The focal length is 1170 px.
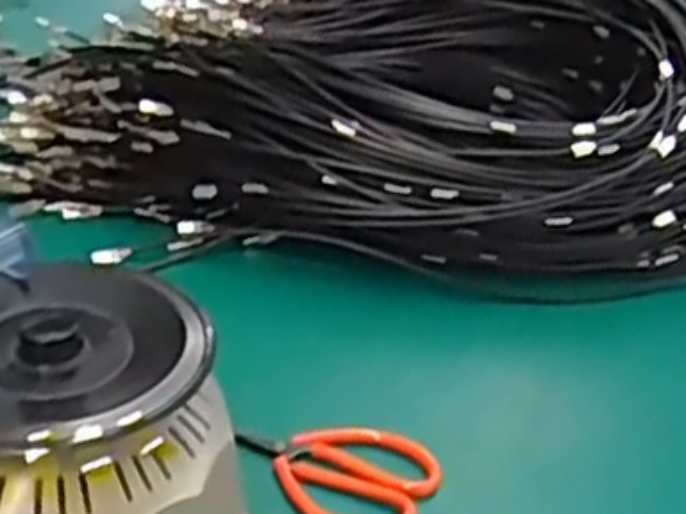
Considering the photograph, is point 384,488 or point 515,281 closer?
point 384,488

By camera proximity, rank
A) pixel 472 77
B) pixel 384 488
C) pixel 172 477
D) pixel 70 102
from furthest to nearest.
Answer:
pixel 472 77 → pixel 70 102 → pixel 384 488 → pixel 172 477

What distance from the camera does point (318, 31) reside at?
40.63 inches

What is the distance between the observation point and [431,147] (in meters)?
0.776

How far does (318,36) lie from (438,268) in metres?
0.337

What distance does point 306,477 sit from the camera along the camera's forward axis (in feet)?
1.962

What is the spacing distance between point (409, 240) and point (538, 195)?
0.090 meters

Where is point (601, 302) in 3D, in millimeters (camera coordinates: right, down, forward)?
(177, 31, 797)

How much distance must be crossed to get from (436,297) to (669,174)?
188 mm

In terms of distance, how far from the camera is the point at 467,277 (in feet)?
2.543

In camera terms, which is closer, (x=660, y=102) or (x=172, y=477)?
(x=172, y=477)

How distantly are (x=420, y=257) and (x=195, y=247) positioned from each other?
152 millimetres

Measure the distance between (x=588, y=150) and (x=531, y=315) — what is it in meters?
0.119

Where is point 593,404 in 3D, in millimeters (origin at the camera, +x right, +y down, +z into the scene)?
(149, 88, 689)

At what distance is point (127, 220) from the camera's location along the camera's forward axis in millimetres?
825

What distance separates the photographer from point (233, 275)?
0.785 metres

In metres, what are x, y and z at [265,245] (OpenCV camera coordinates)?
(-0.052, -0.008, 0.793)

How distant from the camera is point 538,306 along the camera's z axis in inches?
30.47

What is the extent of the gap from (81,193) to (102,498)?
1.475 feet

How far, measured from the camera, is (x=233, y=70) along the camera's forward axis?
32.14 inches

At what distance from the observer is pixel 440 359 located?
2.383ft

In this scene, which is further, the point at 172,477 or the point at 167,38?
the point at 167,38

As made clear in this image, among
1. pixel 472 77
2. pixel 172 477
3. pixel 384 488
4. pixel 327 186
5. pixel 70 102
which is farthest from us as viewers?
pixel 472 77
